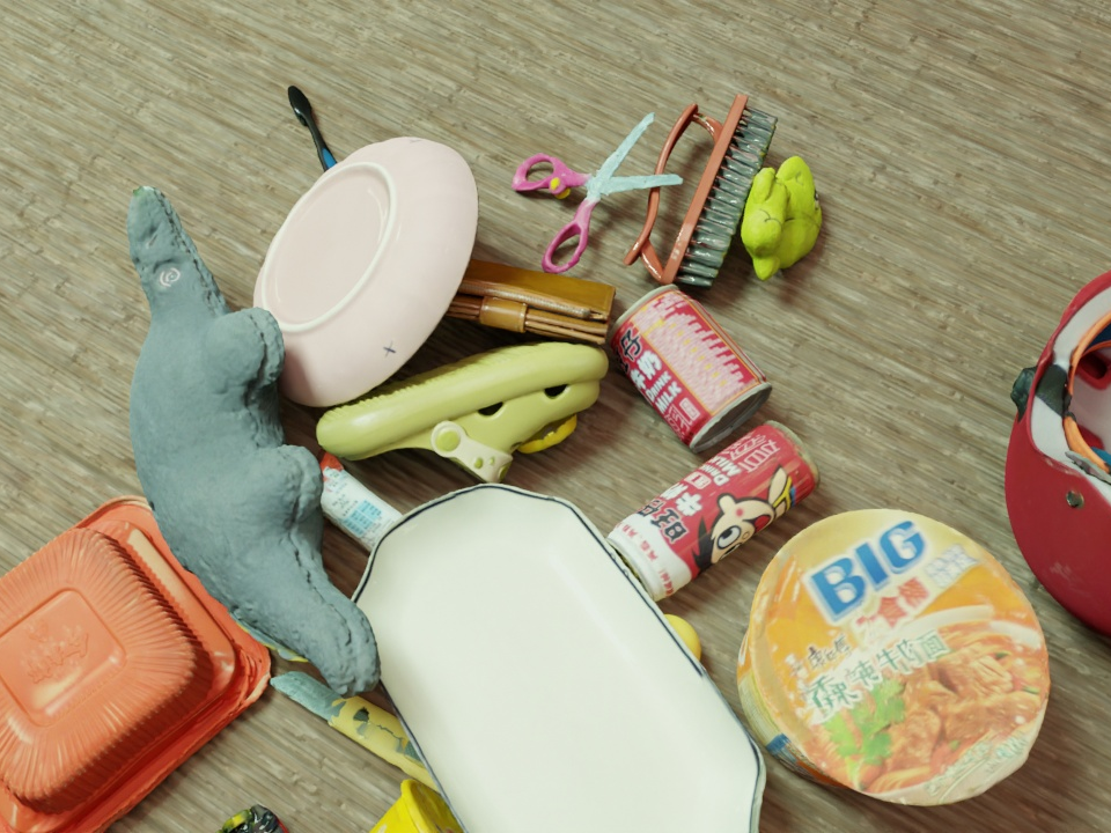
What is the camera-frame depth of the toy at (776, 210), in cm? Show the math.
Opposite edges: (784, 160), (783, 269)
Physical size across the line of sight ≈ 7.4 cm
Size in pixels = √((784 - 783)² + (269 - 160)²) = 109 px
Focal length ≈ 1060 px
Distance = focal length × physical size / size in pixels = 1060 × 7.4 / 109 = 72.0 cm
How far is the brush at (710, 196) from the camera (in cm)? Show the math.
Opposite edges: (736, 94), (662, 285)
Physical size across the line of sight ≈ 14.3 cm
Size in pixels = √((736 - 662)² + (285 - 94)²) = 205 px
Distance = focal length × physical size / size in pixels = 1060 × 14.3 / 205 = 73.9 cm
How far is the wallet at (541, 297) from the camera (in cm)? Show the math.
Opposite edges: (459, 287), (611, 316)
Physical size across the line of sight ≈ 10.1 cm
Size in pixels = √((611 - 459)² + (316 - 287)²) = 155 px
Distance = focal length × physical size / size in pixels = 1060 × 10.1 / 155 = 69.1 cm
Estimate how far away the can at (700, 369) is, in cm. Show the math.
Opposite edges: (631, 305), (740, 426)
Physical size across the line of sight ≈ 10.5 cm
Size in pixels = √((740 - 631)² + (426 - 305)²) = 163 px
Distance = focal length × physical size / size in pixels = 1060 × 10.5 / 163 = 68.3 cm
